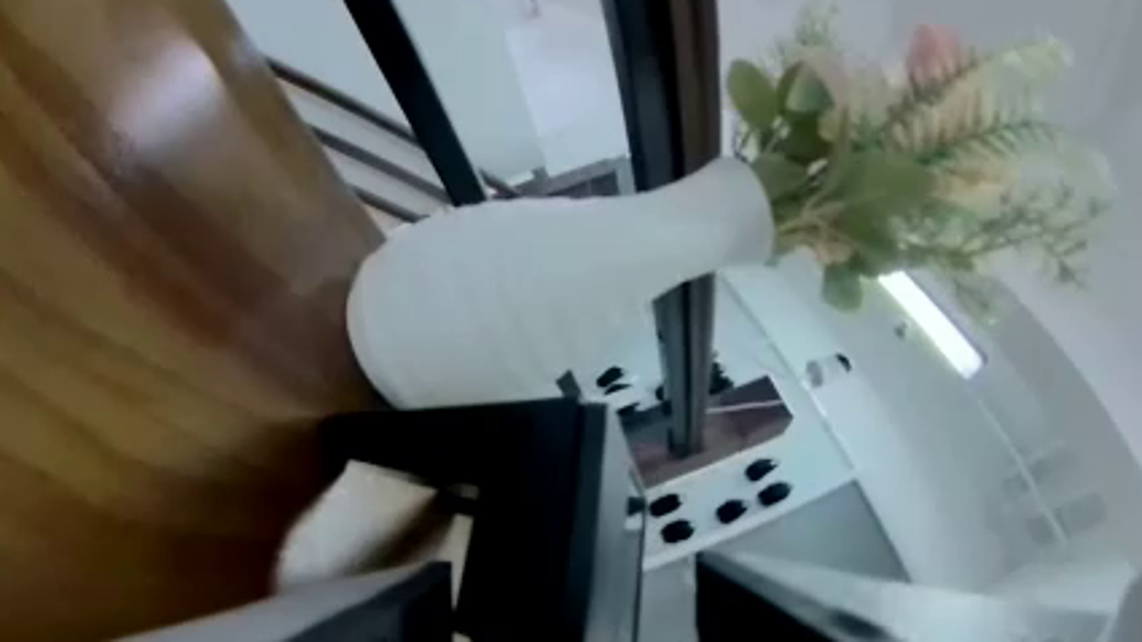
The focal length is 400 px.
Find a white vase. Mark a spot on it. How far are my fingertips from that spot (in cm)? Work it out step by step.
Where the fingertips would meet: pixel (591, 553), depth ≈ 11.0 cm
White vase: pixel (479, 304), depth ≈ 17.4 cm
Ahead = object depth - fingertip depth = 17.4 - 11.0 = 6.4 cm
Right of the fingertips ≈ -4.5 cm
Down from the fingertips ≈ -8.1 cm
Straight-line distance = sqrt(ahead^2 + right^2 + down^2) = sqrt(6.4^2 + (-4.5)^2 + (-8.1)^2) = 11.3 cm
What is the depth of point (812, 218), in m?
0.184
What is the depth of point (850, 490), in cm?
286.7
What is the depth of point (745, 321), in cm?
386.4
